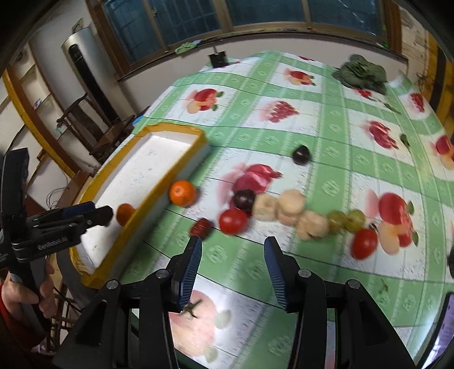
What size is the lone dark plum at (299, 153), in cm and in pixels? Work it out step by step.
Physical size ≈ 2.6 cm
Edge pixels: (295, 148), (307, 163)
Size in pixels = √((307 − 295)² + (163 − 148)²) = 19 px
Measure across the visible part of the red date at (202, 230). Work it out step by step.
Physical size ≈ 2.2 cm
Edge pixels: (193, 224), (209, 234)
Size in pixels = √((209 − 193)² + (234 − 224)²) = 19 px
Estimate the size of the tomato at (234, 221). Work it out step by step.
Physical size ≈ 3.2 cm
Edge pixels: (218, 221), (248, 221)
Size in pixels = 248 − 218 = 30 px
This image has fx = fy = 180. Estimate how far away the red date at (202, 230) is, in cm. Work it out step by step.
Depth = focal length × physical size / size in pixels = 180 × 2.2 / 19 = 20.8 cm
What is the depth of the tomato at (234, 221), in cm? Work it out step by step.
Depth = focal length × physical size / size in pixels = 180 × 3.2 / 30 = 19.2 cm
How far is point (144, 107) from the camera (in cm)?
167.6
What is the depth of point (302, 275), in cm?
7.3
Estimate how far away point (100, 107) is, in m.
1.227
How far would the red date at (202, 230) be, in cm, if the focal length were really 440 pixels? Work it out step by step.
Depth = focal length × physical size / size in pixels = 440 × 2.2 / 19 = 50.9 cm
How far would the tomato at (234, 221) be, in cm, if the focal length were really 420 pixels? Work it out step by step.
Depth = focal length × physical size / size in pixels = 420 × 3.2 / 30 = 44.8 cm
